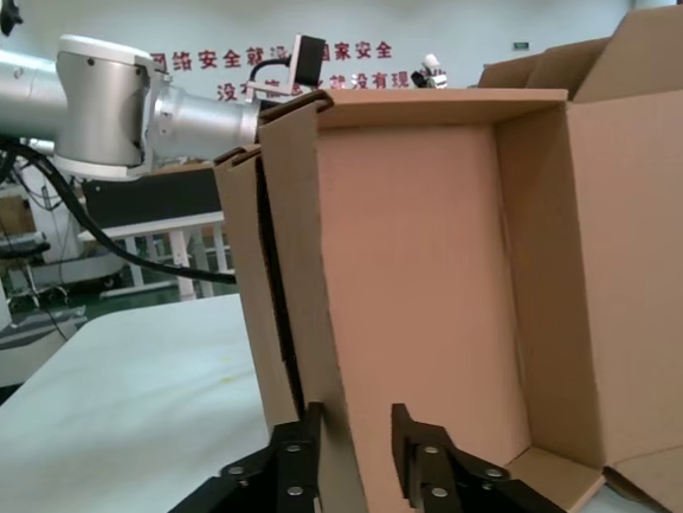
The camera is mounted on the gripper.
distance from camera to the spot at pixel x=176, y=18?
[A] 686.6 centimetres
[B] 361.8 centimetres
B
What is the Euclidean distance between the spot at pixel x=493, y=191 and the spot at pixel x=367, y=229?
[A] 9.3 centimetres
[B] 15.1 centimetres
A
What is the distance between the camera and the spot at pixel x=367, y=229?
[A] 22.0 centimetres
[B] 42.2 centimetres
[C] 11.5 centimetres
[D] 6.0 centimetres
A
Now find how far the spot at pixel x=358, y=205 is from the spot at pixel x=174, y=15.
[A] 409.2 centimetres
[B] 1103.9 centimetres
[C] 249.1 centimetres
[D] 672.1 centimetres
A
